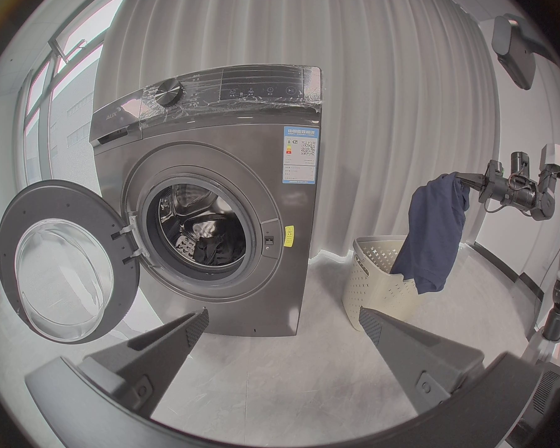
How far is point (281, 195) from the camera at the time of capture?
0.34m

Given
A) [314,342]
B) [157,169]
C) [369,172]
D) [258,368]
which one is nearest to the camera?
[157,169]

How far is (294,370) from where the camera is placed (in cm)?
45.2

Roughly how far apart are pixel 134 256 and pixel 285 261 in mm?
437

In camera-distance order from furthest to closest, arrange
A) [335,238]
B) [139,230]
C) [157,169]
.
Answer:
[335,238]
[139,230]
[157,169]

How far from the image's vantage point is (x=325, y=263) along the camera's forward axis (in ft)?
3.48

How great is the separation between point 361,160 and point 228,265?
2.795 feet

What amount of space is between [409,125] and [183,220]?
137.7 cm

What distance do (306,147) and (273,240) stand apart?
0.22 meters

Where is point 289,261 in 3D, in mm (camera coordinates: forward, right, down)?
(408, 24, 98)

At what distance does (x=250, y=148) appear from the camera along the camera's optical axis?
295mm

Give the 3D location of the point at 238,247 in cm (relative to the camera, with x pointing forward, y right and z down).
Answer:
(58.5, -15.5, 8.8)

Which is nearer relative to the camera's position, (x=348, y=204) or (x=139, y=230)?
(x=139, y=230)

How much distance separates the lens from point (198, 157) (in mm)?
304

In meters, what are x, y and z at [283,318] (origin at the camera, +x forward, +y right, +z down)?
(0.510, 0.011, 0.326)

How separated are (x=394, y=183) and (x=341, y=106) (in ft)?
1.90

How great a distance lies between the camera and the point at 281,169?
31.4 cm

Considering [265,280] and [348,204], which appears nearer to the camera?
[265,280]

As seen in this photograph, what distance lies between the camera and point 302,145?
295 millimetres

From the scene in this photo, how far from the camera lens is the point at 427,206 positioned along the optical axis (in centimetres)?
30.8

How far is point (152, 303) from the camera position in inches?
19.47

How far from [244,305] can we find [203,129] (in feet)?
1.62

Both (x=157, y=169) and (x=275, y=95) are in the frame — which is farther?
(x=157, y=169)
